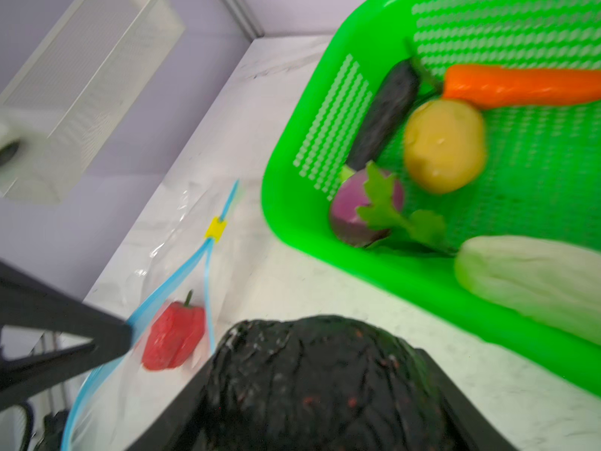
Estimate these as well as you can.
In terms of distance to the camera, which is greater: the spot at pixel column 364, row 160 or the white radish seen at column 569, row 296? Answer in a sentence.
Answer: The spot at pixel column 364, row 160 is further.
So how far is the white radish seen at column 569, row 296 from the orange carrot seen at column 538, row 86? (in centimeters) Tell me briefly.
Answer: ~17 cm
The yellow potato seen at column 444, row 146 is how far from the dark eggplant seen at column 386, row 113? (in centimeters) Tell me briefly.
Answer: Approximately 9 cm.
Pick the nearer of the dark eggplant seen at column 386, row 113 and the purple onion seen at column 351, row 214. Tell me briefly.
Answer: Looks like the purple onion.
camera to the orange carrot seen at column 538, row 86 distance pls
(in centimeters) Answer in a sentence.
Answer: It's 20 cm away.
